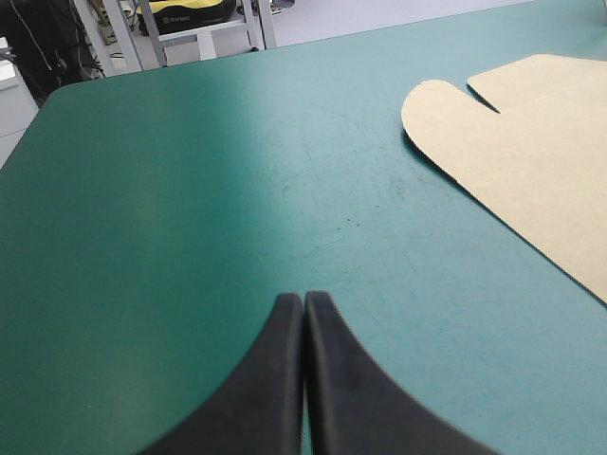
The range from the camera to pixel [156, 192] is 18.2 inches.
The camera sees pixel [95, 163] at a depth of 20.5 inches.
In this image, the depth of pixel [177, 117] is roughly 23.0 inches.
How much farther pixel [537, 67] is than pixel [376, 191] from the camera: 5.6 inches.
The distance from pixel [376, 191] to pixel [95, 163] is 12.3 inches.
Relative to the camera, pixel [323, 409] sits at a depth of 2.8 inches.
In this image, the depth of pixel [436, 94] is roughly 21.3 inches.
